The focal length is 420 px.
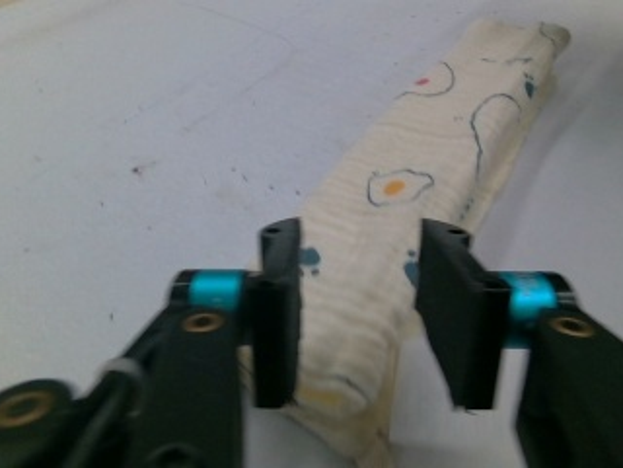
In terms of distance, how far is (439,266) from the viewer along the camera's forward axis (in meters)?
0.09

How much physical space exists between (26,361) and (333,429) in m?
0.12

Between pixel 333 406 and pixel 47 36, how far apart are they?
363 mm

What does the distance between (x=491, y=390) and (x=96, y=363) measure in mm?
142

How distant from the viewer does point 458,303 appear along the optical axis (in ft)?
0.26

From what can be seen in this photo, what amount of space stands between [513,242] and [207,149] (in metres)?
0.17

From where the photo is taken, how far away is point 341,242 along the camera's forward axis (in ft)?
0.54

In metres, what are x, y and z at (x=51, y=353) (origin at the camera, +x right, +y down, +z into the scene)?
(-0.099, 0.046, 0.161)

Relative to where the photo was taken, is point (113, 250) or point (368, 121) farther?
point (368, 121)

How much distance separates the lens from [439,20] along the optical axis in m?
0.37

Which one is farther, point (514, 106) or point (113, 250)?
point (514, 106)

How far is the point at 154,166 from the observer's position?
0.23 m

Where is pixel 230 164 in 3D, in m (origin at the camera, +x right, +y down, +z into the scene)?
(-0.045, -0.038, 0.235)

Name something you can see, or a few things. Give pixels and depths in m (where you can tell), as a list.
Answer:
- folded cloth [413, 205]
- white mat [82, 147]: 0.241 m

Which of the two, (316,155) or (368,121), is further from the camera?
(368,121)

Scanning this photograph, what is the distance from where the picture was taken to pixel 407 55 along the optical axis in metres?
0.33

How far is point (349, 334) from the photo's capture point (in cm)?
11.7

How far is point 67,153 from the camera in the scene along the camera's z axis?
23.7 centimetres
